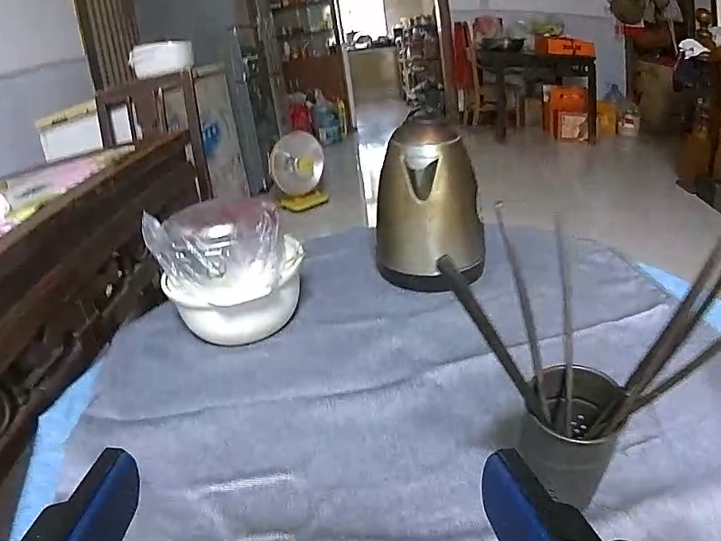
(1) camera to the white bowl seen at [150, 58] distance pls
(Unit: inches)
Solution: About 80.3 in.
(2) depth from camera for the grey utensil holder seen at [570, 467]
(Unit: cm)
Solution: About 28.9 cm.
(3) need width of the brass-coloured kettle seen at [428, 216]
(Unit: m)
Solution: About 0.130 m.
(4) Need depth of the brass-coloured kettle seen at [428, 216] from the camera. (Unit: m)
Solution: About 0.590 m.
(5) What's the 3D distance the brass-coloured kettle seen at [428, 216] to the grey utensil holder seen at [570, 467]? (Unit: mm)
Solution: About 382 mm.
